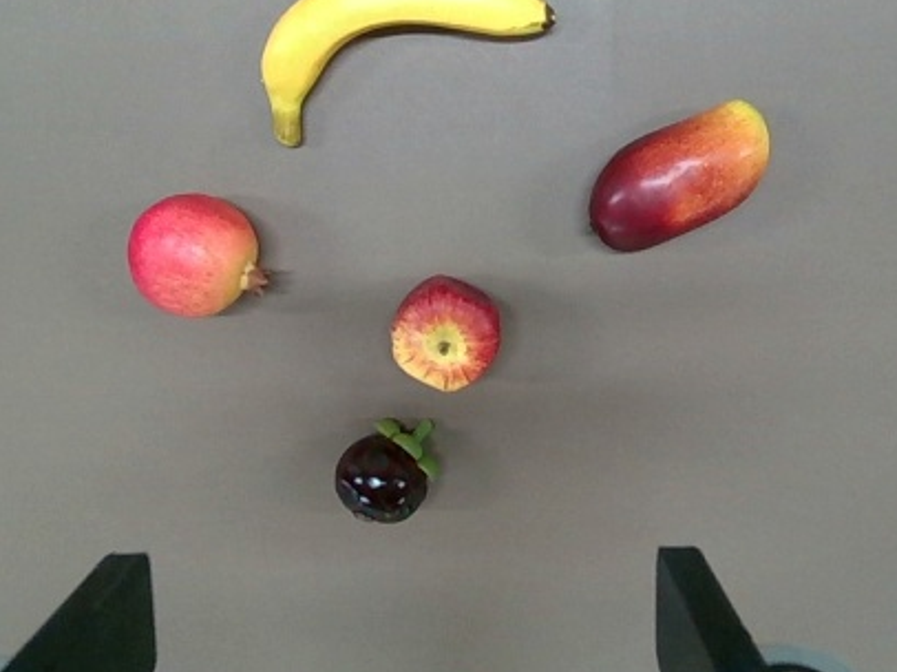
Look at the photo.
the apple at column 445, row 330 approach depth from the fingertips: 35.6 centimeters
